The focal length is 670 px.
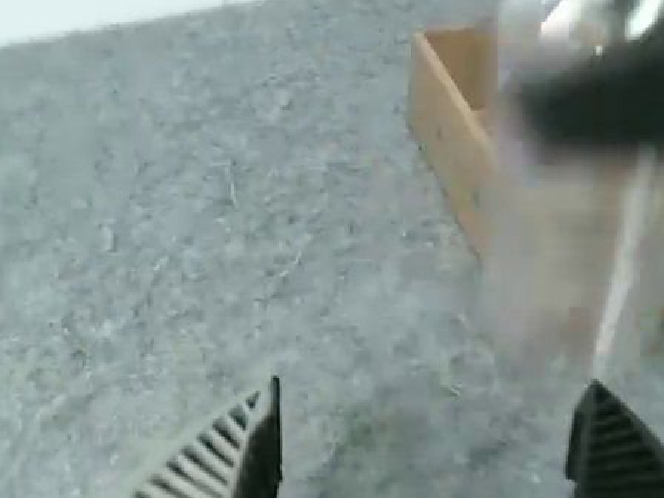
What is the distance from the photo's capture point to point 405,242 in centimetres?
32.7

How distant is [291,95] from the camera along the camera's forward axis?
1.355 feet

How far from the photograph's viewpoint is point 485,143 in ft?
0.96

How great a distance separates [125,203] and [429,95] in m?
0.17

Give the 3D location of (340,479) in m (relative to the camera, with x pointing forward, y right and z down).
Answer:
(0.245, 0.003, 0.086)

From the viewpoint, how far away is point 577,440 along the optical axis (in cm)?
10.8

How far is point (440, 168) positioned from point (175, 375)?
0.17m

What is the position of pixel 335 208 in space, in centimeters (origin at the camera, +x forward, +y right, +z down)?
(34.5, 0.2, -2.1)

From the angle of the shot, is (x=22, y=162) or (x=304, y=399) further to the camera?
(x=22, y=162)

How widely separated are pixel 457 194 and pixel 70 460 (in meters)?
0.21

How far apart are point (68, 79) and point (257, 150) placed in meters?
0.14

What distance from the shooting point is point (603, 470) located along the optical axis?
0.10 metres

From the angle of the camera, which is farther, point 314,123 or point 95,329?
point 314,123

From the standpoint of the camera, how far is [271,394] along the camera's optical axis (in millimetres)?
118

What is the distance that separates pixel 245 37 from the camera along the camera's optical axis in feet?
1.50

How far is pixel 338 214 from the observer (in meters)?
0.34

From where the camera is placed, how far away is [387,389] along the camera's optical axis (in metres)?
0.27

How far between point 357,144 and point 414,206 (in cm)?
5.8

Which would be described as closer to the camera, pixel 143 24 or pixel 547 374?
pixel 547 374

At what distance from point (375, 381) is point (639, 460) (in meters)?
0.18

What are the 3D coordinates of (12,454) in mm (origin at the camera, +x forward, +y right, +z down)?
(258, -123, 79)
